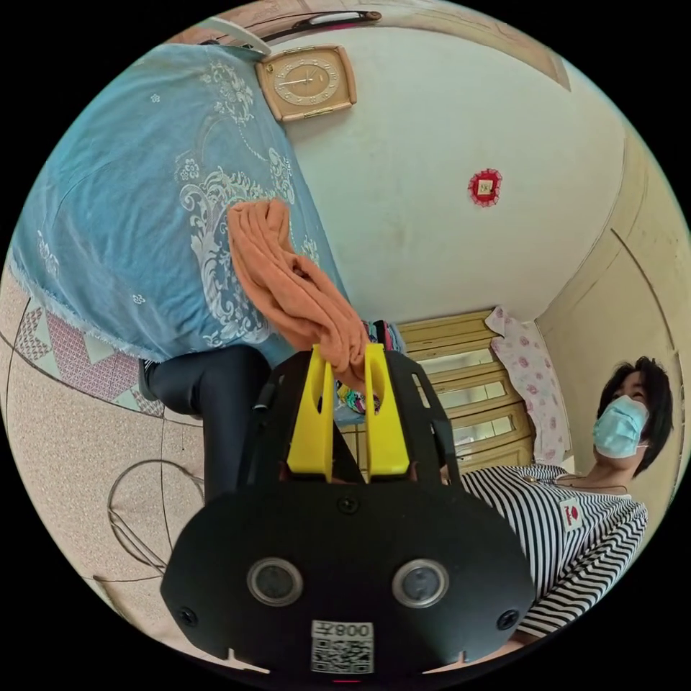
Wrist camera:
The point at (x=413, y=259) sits 156 cm from the camera.
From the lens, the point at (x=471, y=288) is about 188 cm away.
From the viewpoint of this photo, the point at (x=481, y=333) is 207 cm away.
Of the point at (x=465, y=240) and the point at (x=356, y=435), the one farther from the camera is the point at (x=356, y=435).
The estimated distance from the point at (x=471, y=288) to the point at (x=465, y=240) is 68 cm.
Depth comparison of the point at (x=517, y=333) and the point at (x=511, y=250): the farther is the point at (x=517, y=333).
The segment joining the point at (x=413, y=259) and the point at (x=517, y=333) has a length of 163 cm.
